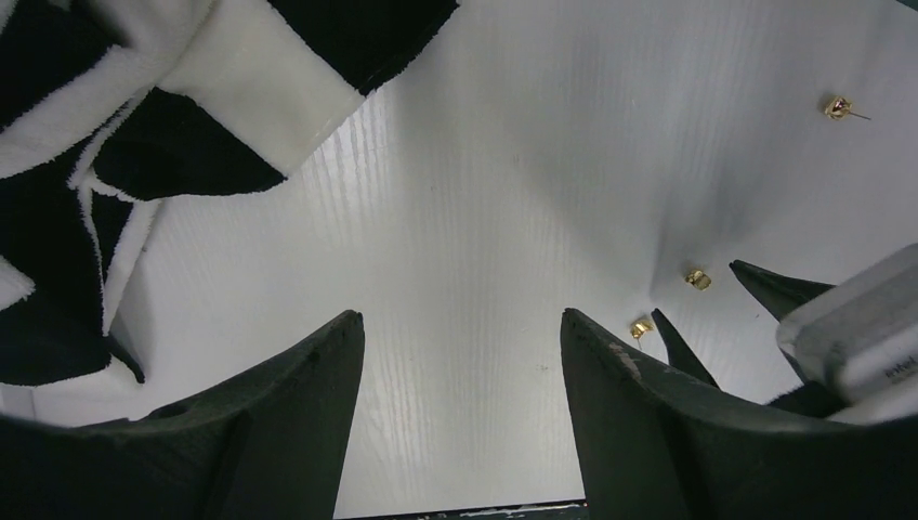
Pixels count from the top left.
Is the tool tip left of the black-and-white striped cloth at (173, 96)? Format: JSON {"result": false}
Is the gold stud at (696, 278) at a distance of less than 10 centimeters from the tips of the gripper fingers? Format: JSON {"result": false}
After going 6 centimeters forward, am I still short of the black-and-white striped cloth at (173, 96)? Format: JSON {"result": true}
